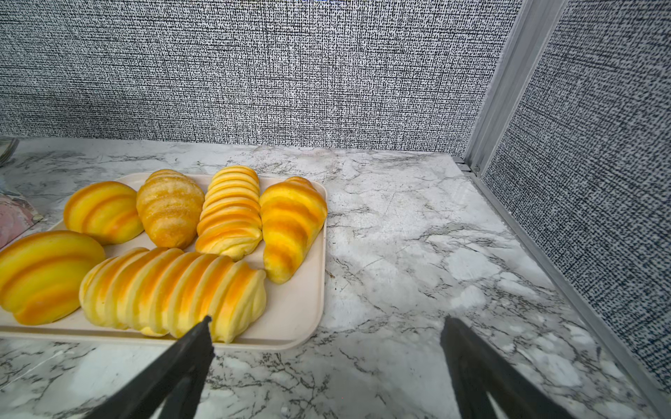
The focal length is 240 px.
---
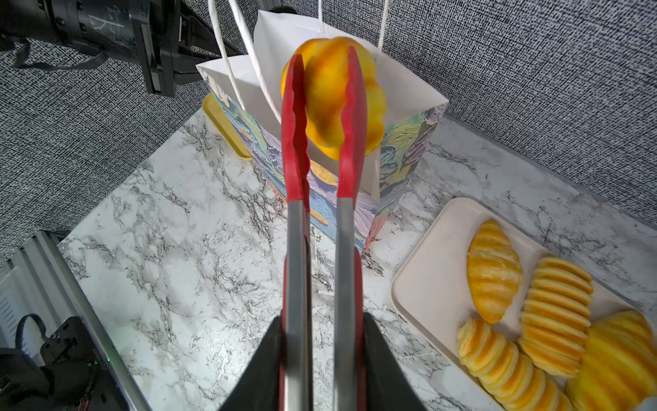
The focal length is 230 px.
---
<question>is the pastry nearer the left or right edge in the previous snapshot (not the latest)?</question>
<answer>left</answer>
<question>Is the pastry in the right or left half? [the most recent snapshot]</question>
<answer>right</answer>
